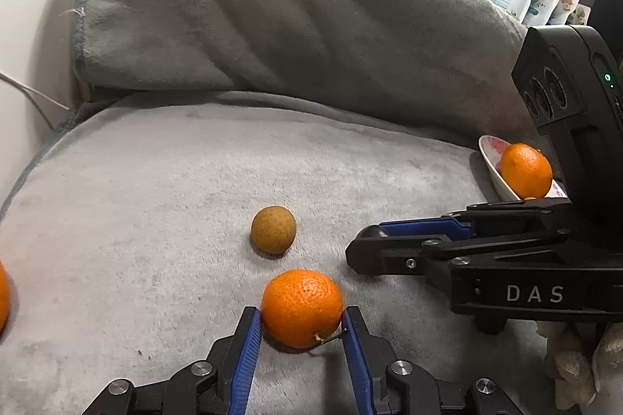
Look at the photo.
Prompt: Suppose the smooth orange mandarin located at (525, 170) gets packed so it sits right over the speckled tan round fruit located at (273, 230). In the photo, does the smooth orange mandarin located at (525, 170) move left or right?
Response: left

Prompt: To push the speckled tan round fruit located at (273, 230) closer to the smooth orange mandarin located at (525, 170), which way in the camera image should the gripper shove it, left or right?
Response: right

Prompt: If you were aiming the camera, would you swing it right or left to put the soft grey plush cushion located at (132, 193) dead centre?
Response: left

